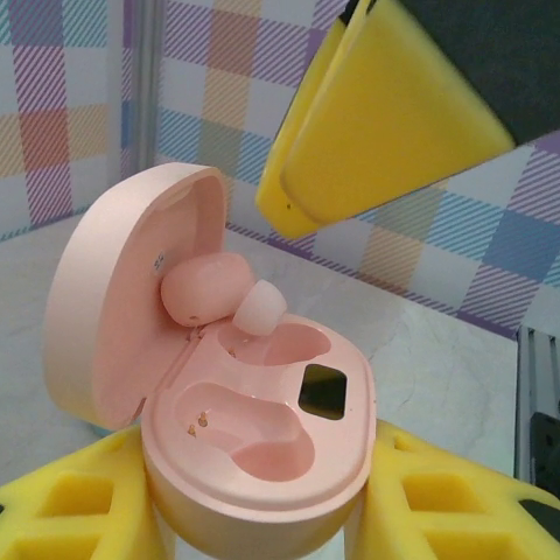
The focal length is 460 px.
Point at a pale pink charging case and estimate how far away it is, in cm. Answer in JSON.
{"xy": [265, 467], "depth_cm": 7.6}
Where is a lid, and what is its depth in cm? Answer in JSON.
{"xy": [112, 338], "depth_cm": 6.7}
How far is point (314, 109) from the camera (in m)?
0.088
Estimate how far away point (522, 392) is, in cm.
56.1
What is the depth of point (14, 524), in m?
0.065
